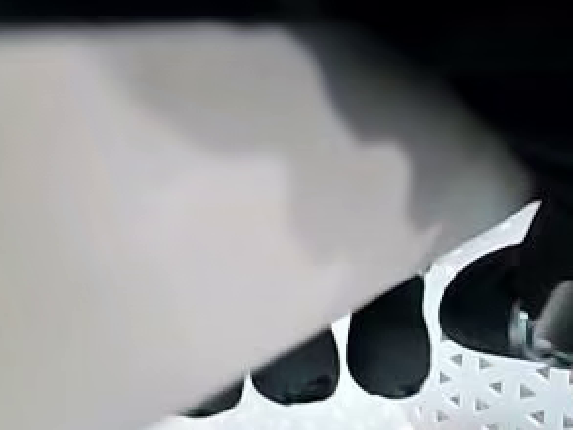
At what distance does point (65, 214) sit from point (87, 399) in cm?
1.5

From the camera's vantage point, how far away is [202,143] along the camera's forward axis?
0.172 ft

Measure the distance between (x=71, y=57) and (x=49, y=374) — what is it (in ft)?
0.080

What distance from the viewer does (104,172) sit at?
0.049 metres

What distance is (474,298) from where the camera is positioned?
9.0 centimetres

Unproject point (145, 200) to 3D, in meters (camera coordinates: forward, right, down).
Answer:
(0.050, -0.011, -0.001)

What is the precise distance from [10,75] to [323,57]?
2.6 cm

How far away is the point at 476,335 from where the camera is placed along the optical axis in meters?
0.093

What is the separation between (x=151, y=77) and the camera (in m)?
0.052

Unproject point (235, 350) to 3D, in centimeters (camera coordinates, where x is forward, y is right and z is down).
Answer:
(5.4, -0.5, 1.2)

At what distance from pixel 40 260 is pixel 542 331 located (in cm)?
6.6

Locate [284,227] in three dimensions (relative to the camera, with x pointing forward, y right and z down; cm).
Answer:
(5.6, 0.0, 0.1)

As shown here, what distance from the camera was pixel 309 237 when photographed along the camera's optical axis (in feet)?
0.190

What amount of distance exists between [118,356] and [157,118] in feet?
0.064

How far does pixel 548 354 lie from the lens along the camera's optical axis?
0.284 feet

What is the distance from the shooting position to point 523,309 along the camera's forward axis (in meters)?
0.084

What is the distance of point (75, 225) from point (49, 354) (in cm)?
1.0

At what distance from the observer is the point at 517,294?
85mm
